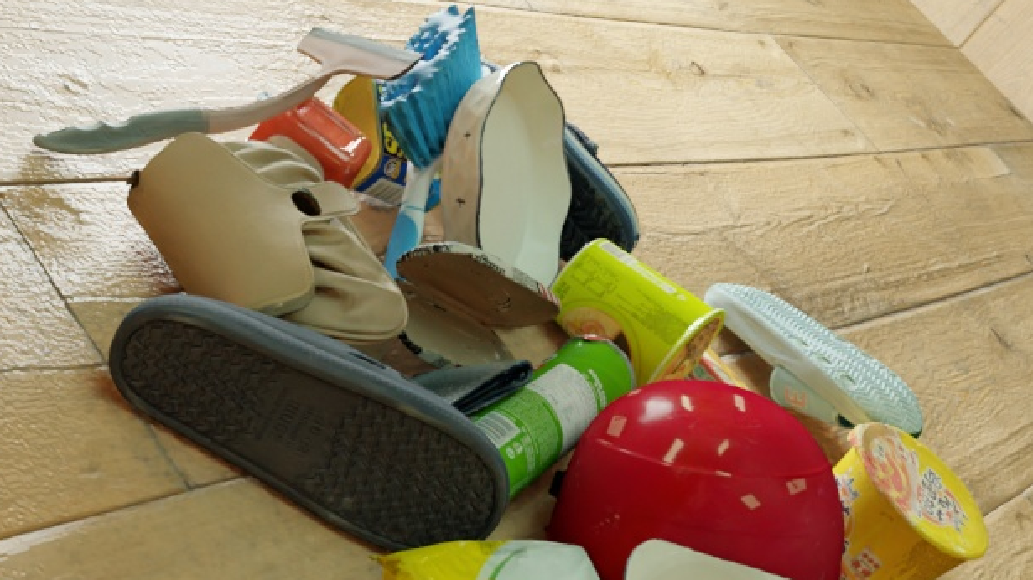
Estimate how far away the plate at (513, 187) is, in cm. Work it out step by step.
Opposite edges: (531, 61), (531, 279)
True size ≈ 17.7 cm
Size in the image = 279 − 61 = 218 px
Focal length ≈ 1540 px
Distance = focal length × true size / size in the image = 1540 × 17.7 / 218 = 125.0 cm
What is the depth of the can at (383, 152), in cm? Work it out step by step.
Opposite edges: (361, 77), (388, 207)
True size ≈ 11.1 cm
Size in the image = √((388 − 361)² + (207 − 77)²) = 133 px
Distance = focal length × true size / size in the image = 1540 × 11.1 / 133 = 128.5 cm
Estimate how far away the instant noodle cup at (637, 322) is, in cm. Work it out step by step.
Opposite edges: (560, 271), (700, 358)
True size ≈ 13.9 cm
Size in the image = √((700 − 560)² + (358 − 271)²) = 165 px
Distance = focal length × true size / size in the image = 1540 × 13.9 / 165 = 129.7 cm
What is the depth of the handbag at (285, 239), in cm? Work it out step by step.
Opposite edges: (127, 203), (399, 287)
True size ≈ 19.4 cm
Size in the image = √((399 − 127)² + (287 − 203)²) = 285 px
Distance = focal length × true size / size in the image = 1540 × 19.4 / 285 = 104.8 cm
